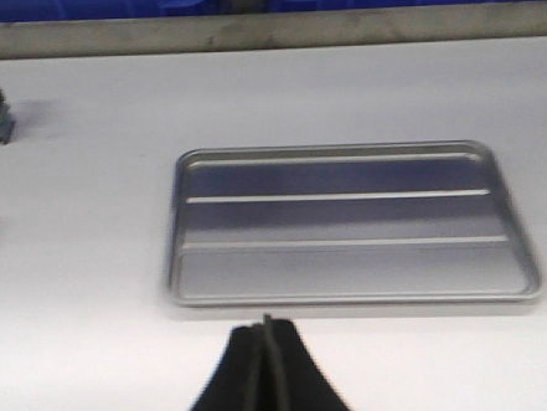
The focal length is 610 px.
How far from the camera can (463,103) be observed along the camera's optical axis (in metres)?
0.496

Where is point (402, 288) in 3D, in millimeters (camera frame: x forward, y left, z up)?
(379, -80, -52)

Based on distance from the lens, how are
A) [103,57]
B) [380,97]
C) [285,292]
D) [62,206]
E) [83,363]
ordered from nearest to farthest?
[83,363] → [285,292] → [62,206] → [380,97] → [103,57]

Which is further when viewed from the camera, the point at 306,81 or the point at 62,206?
the point at 306,81

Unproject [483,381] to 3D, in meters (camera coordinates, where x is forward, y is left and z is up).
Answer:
(0.339, -0.115, -0.097)

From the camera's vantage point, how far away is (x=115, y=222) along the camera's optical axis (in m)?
0.430

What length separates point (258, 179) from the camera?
449 millimetres

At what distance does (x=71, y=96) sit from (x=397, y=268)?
32.6 centimetres

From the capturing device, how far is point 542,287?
1.235 feet

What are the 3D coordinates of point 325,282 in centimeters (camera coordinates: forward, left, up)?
(38.5, -3.3, -4.9)

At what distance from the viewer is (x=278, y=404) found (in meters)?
0.085

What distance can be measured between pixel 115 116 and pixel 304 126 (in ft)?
0.526

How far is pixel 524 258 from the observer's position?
0.391 m

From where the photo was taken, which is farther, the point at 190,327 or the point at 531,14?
the point at 531,14

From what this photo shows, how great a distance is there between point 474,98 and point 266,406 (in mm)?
457

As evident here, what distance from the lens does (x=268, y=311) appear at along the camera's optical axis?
375 mm

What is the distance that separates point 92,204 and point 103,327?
10.7cm

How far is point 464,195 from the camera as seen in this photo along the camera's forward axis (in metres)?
0.427

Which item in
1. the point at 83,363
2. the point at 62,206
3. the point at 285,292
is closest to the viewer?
the point at 83,363

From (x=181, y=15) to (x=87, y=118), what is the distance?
129 millimetres

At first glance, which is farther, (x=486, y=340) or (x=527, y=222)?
(x=527, y=222)

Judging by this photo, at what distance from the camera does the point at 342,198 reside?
0.432m

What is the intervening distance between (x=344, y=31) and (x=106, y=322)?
335mm
